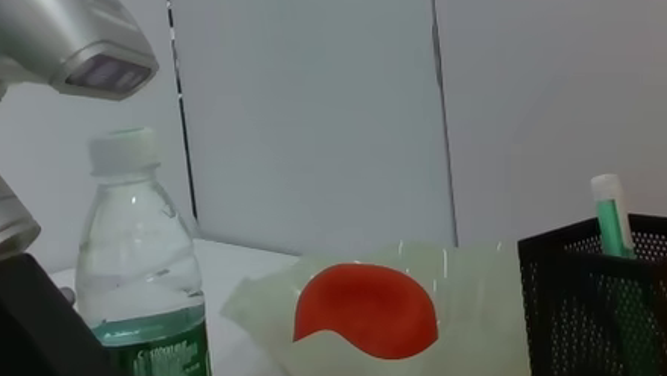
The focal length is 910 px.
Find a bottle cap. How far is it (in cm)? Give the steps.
Pixel: (128, 150)
Edge pixels: (92, 158), (156, 147)
Apparent size = √((156 - 92)² + (158 - 147)²) = 65 px
Physical size ≈ 3.0 cm
Depth = focal length · physical size / apparent size = 910 · 3.0 / 65 = 42.0 cm
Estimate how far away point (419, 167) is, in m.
0.763
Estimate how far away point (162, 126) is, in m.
1.020
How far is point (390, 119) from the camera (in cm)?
78.0
